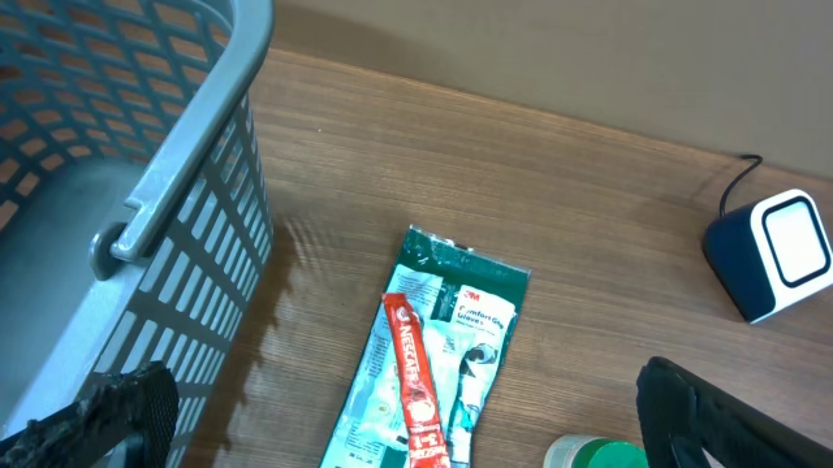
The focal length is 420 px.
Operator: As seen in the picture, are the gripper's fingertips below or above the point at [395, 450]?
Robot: above
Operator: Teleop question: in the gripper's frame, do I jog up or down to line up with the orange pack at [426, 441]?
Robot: down
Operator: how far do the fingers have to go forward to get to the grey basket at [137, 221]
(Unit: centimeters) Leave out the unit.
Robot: 7.2
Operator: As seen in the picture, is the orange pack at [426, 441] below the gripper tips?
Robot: yes
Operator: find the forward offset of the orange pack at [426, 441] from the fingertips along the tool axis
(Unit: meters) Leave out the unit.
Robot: 0.165
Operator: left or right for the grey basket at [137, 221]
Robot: left
